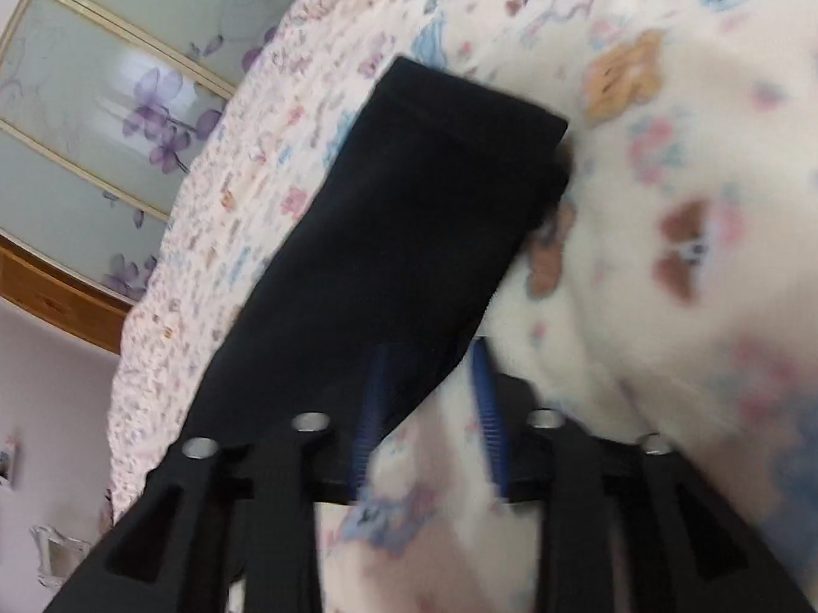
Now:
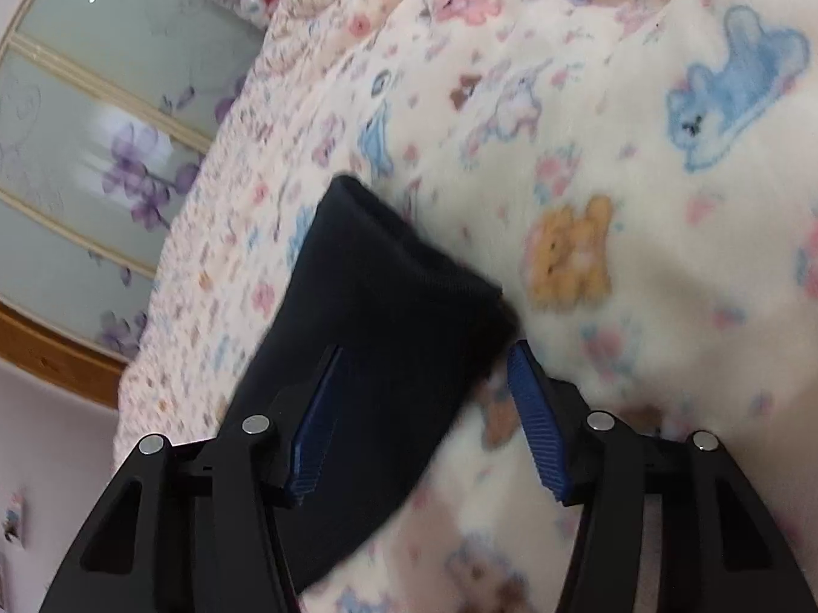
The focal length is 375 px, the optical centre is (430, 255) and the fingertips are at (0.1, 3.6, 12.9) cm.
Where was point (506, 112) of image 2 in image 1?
[562, 2]
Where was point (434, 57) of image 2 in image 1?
out of view
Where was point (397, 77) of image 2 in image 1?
out of view
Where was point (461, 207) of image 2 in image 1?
[520, 77]
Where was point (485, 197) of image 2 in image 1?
[543, 65]
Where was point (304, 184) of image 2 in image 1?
[347, 93]
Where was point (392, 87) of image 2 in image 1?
[446, 2]
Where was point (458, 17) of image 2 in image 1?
out of view
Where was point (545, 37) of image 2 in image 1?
out of view
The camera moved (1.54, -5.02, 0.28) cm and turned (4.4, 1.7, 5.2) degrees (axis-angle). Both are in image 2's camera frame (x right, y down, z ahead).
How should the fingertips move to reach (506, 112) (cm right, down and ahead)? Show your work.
In image 1: (562, 2)
Lens distortion: too large to triangulate
Depth ≈ 14.7 cm
Right of the camera ≈ 3.2 cm
Down from the camera ≈ -6.0 cm
From the fingertips = (right, down, depth) - fingertips = (3.2, -6.0, 14.7) - (0.1, 3.6, 12.9) = (3.1, -9.6, 1.8) cm
Between the fingers? no
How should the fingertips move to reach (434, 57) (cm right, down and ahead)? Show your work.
In image 1: out of view, so can't triangulate
Depth ≈ 20.2 cm
Right of the camera ≈ 0.2 cm
Down from the camera ≈ -11.9 cm
From the fingertips = (right, down, depth) - fingertips = (0.2, -11.9, 20.2) - (0.1, 3.6, 12.9) = (0.1, -15.5, 7.3) cm
Between the fingers? no
